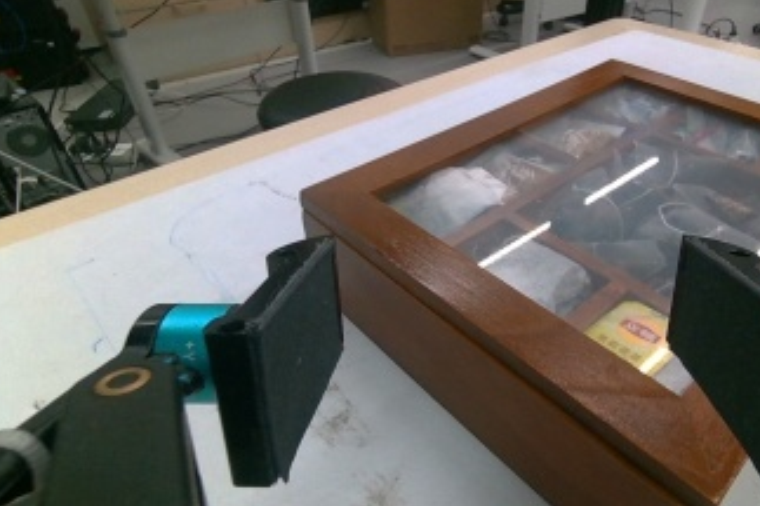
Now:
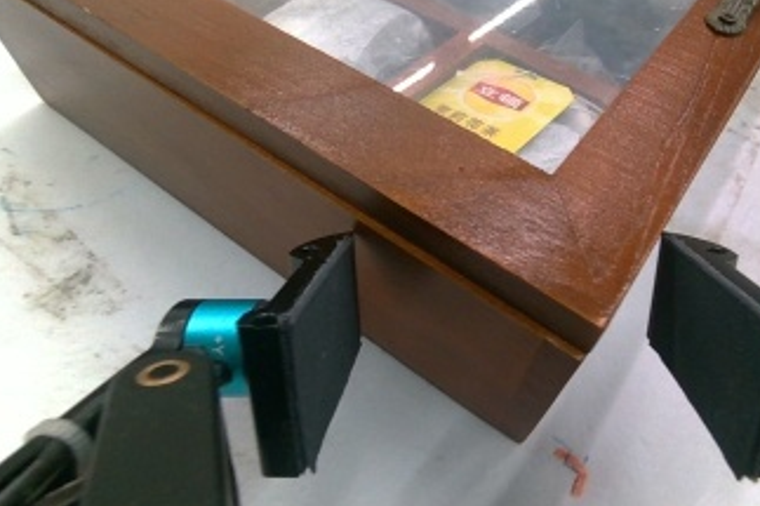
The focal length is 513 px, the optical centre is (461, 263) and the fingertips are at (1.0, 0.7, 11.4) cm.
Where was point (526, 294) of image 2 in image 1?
[664, 473]
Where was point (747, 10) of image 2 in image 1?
out of view
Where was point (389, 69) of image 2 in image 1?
[565, 307]
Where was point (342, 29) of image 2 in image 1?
[536, 277]
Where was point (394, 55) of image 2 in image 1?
[569, 296]
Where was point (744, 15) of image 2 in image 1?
out of view
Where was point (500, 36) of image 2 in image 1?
[639, 286]
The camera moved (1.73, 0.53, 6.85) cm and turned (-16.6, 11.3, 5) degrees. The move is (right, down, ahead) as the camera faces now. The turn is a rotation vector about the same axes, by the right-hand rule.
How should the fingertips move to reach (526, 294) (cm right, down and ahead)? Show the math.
Same point in image 1: (664, 473)
Lens distortion: small, but the shift is too small to rely on once the turn is undone
Depth by eye ~ 8.2 cm
Right of the camera = (x - centre x) * depth / focal length = (526 - 461) * 8.2 / 513 = 1.0 cm
Down from the camera = (y - centre y) * depth / focal length = (294 - 263) * 8.2 / 513 = 0.5 cm
Offset = (right, down, depth) - fingertips = (1.0, 0.5, 8.2) - (1.0, 0.7, 11.4) = (0.0, -0.2, -3.2) cm
Is that point where the fingertips would close? maybe
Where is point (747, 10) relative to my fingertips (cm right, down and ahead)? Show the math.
Same point in image 1: out of view, so can't triangulate
Depth by eye ~ 13.2 cm
Right of the camera = (x - centre x) * depth / focal length = (747 - 461) * 13.2 / 513 = 7.4 cm
Down from the camera = (y - centre y) * depth / focal length = (10 - 263) * 13.2 / 513 = -6.5 cm
Offset = (right, down, depth) - fingertips = (7.4, -6.5, 13.2) - (1.0, 0.7, 11.4) = (6.4, -7.2, 1.8) cm
Is that point where the fingertips would close? no
